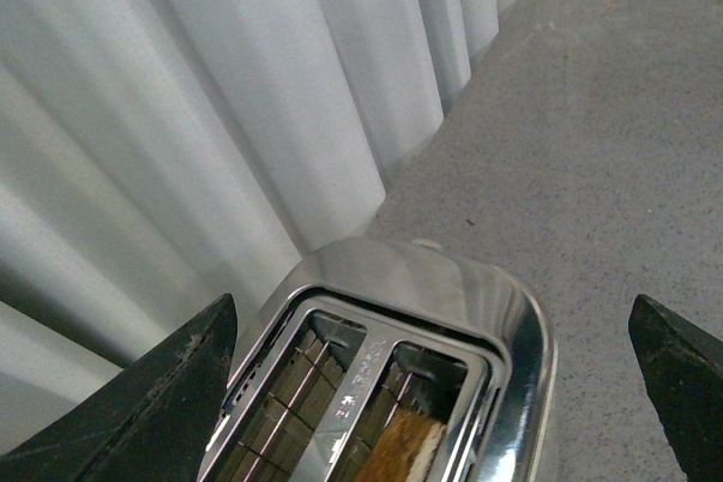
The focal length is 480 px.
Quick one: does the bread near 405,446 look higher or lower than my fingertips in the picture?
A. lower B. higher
A.
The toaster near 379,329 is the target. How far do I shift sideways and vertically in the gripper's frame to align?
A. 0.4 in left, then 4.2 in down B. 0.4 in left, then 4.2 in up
A.
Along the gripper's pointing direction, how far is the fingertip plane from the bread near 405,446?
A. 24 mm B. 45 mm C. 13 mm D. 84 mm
B.
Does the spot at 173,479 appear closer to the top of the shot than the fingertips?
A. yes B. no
B.
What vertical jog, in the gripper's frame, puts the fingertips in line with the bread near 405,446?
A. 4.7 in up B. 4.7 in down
B.
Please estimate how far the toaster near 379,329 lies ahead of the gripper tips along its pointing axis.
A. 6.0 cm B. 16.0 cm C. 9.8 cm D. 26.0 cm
C.
